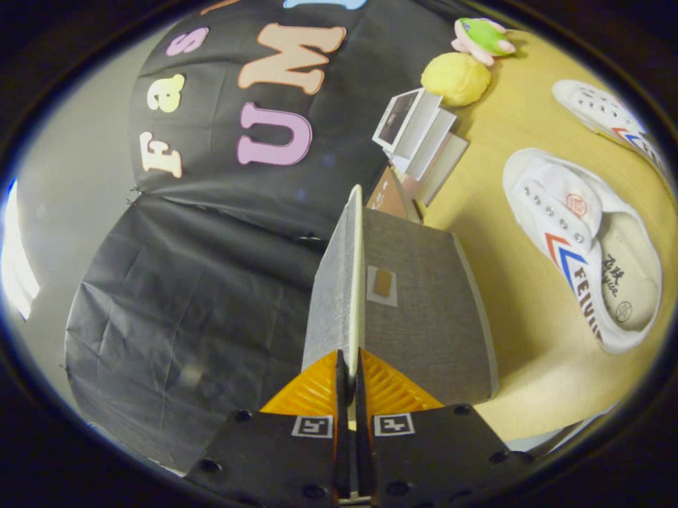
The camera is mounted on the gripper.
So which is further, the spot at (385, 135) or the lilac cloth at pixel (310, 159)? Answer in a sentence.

This image doesn't seem to have a lilac cloth in it.

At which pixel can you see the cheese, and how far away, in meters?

I can't tell, because I don't see any cheese.

